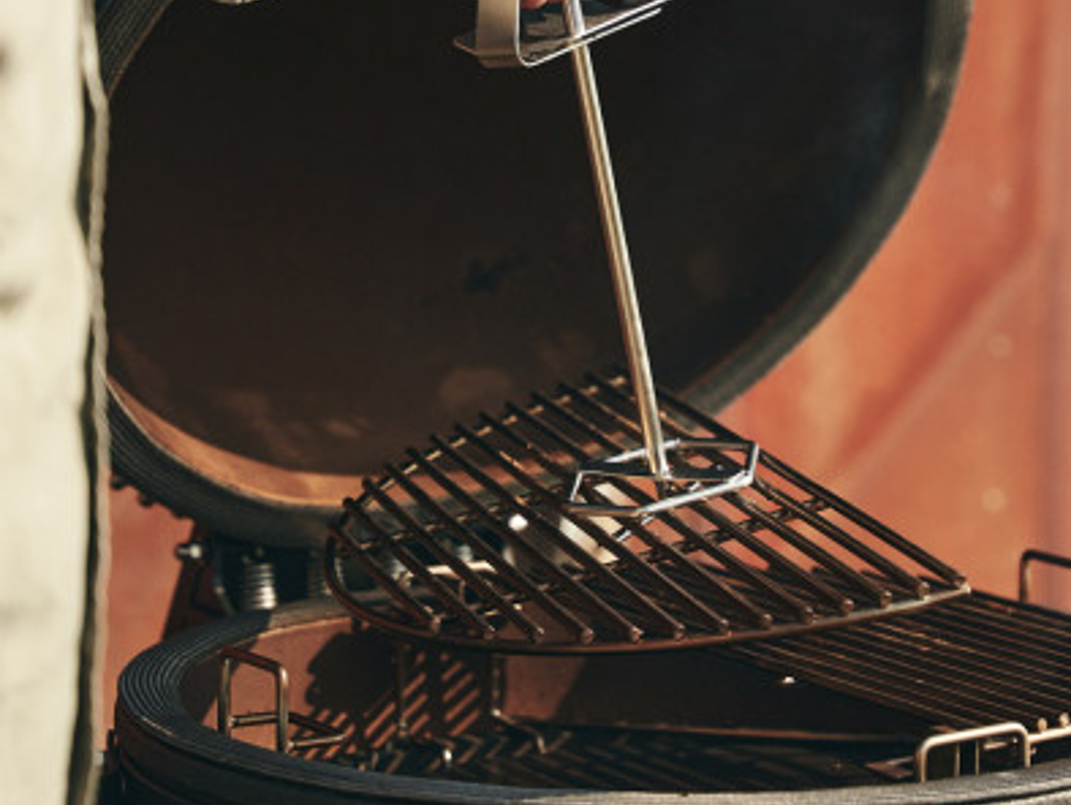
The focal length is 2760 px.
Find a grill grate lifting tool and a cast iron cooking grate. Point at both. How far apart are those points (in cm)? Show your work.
Grill grate lifting tool: at (539, 47), depth ≈ 118.7 cm
Cast iron cooking grate: at (610, 572), depth ≈ 121.6 cm
Offset in the image plane ≈ 23.0 cm
Depth offset = 121.6 - 118.7 = 2.9 cm
Distance = √(offset in the image plane² + depth offset²) = √(23.0² + 2.9²) = 23.2 cm
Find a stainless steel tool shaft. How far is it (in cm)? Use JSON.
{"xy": [612, 221], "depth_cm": 122.5}
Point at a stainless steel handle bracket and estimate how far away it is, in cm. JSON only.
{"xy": [550, 23], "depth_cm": 121.9}
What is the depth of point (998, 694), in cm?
125.2
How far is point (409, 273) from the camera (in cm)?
150.6
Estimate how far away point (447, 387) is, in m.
1.52
